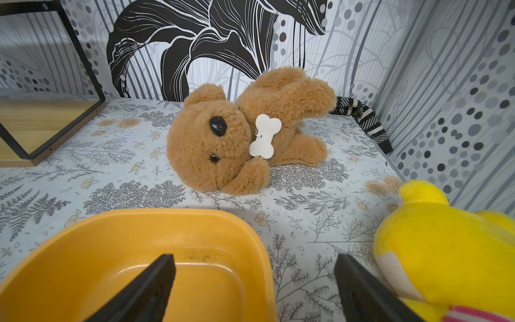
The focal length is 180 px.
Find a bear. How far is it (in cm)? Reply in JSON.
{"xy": [206, 156], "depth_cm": 20.2}
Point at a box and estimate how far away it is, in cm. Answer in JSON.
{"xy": [111, 245], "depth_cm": 15.4}
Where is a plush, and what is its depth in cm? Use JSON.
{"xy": [446, 250], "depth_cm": 13.3}
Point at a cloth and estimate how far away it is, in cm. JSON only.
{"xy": [362, 117], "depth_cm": 43.5}
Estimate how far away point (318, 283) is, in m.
0.176
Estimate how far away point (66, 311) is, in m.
0.133
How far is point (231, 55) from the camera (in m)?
0.412
